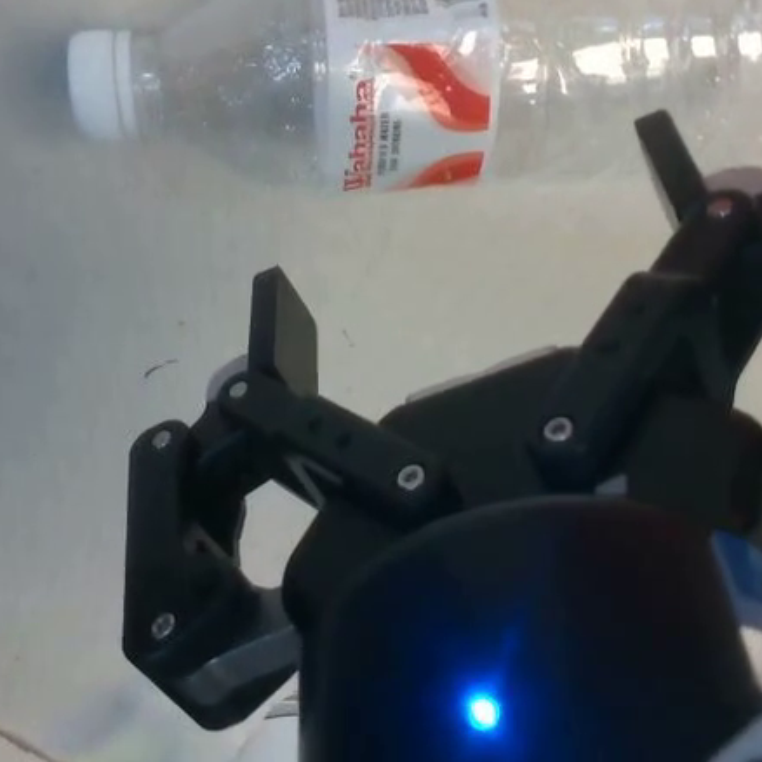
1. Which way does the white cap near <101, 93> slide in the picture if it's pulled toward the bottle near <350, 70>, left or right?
right
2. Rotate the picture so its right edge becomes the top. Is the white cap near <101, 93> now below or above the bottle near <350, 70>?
below
